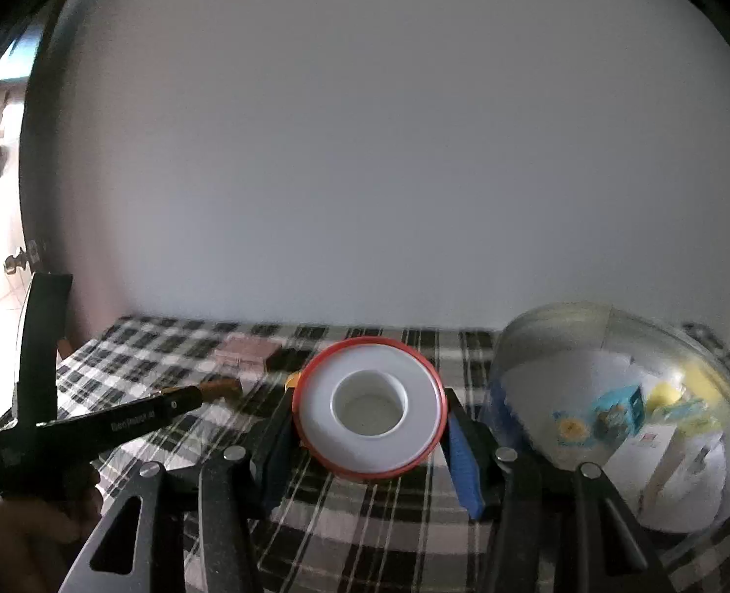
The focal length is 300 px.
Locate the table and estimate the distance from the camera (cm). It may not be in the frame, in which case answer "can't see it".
<345, 514>, 15 centimetres
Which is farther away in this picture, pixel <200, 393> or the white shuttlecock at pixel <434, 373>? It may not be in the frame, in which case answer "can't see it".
can't see it
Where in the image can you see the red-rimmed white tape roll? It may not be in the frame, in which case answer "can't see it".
<368, 411>
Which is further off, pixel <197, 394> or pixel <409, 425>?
pixel <197, 394>
